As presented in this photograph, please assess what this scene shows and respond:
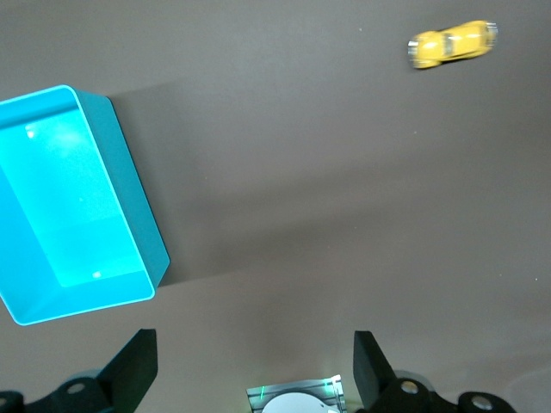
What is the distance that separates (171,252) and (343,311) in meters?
0.335

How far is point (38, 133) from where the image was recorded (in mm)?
537

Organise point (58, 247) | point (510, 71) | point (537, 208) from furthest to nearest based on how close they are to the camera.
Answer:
point (58, 247) → point (537, 208) → point (510, 71)

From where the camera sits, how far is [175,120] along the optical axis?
0.526 meters

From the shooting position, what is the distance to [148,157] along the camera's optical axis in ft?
1.791

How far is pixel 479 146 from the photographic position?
526 mm

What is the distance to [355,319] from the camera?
0.629 metres

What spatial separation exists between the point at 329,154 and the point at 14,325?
2.278ft

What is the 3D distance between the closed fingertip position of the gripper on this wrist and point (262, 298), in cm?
46.9

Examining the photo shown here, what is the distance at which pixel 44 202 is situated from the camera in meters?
0.574

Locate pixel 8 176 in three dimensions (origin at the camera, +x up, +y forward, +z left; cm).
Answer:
(5.7, 56.1, 45.8)

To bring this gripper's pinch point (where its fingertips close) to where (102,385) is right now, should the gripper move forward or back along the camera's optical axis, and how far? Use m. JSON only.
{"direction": "back", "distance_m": 0.055}

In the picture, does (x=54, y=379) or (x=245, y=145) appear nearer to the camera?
(x=245, y=145)

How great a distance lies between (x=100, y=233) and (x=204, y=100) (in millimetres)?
302

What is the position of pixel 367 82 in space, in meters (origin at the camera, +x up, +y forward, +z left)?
(0.194, 0.502, -0.134)

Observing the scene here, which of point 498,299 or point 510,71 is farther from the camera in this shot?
point 498,299

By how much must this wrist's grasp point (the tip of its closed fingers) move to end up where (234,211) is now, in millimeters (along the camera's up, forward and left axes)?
(61, 406, 64)

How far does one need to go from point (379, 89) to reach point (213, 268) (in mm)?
408

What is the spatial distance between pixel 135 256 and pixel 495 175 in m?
0.631

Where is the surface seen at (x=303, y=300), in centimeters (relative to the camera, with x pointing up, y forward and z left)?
(-16.8, 62.0, -4.7)

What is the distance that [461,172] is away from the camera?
54.0 centimetres

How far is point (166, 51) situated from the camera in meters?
0.496

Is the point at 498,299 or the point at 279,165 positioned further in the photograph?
the point at 498,299

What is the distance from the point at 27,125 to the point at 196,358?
0.515 m

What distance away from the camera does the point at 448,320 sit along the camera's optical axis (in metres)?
0.625

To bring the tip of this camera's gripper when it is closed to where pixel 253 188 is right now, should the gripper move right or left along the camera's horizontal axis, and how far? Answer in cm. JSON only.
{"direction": "left", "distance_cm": 3.1}

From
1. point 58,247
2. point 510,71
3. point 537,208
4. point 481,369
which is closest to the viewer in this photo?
point 510,71
